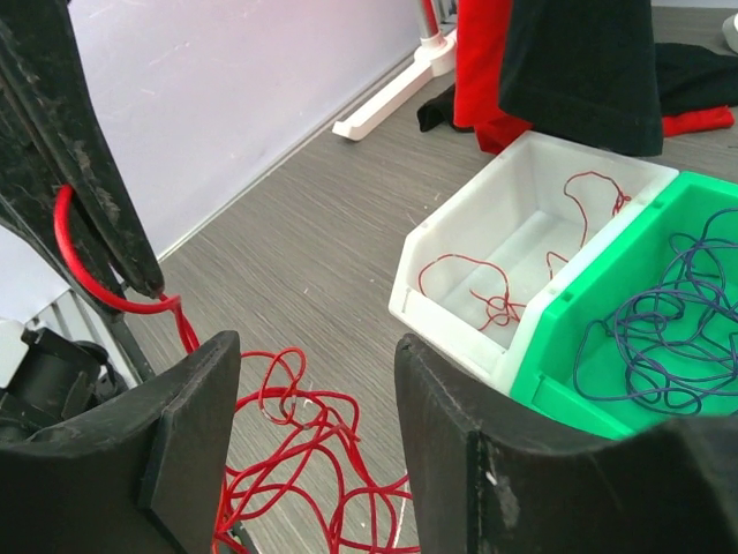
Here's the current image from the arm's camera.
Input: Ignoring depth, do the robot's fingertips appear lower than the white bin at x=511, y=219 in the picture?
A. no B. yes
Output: B
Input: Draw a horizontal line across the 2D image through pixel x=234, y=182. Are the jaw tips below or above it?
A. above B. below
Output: B
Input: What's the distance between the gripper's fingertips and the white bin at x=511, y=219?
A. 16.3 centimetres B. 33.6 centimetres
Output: B
